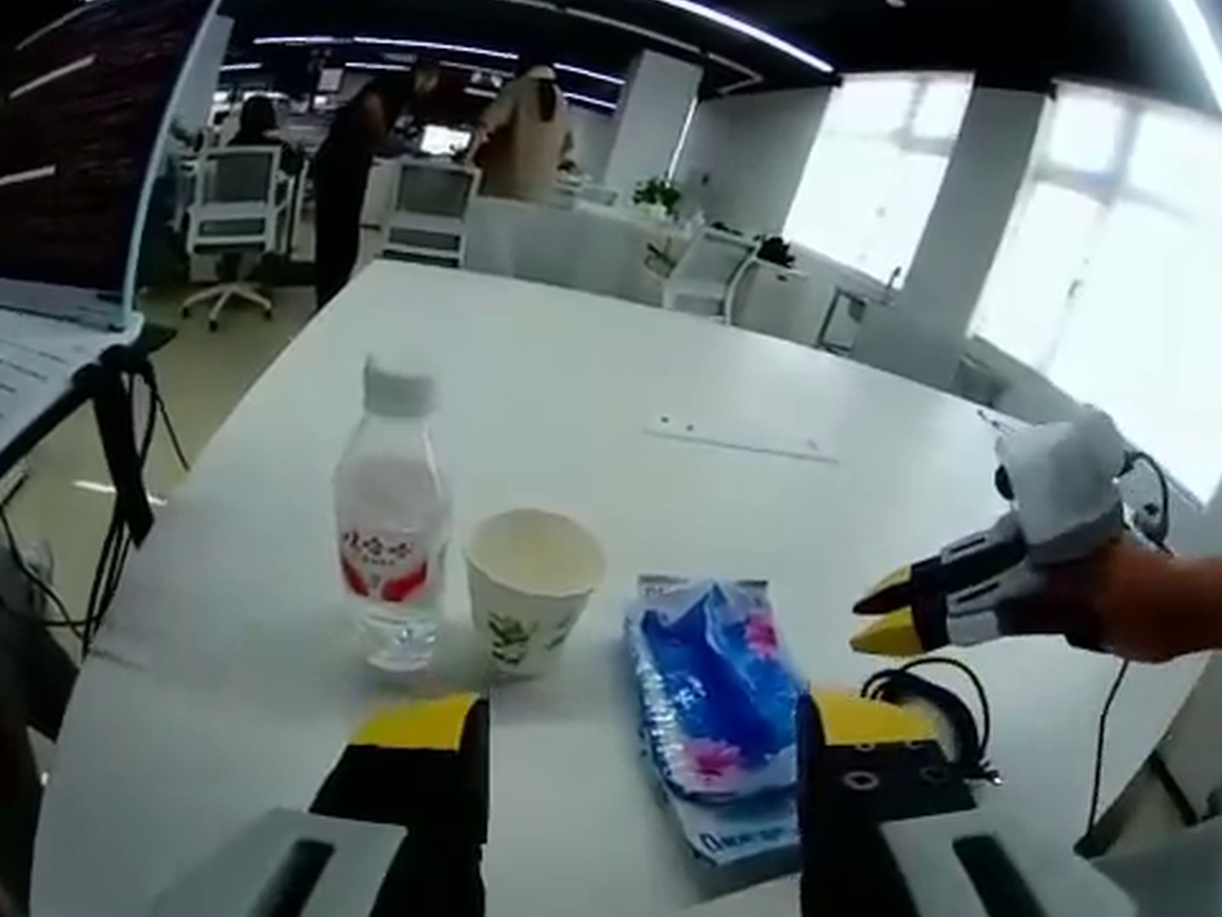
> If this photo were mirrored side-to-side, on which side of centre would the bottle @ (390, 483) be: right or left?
right
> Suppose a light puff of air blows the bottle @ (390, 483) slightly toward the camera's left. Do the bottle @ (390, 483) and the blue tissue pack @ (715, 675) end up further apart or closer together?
further apart
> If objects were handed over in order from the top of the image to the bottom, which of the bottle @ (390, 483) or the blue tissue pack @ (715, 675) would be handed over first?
the bottle
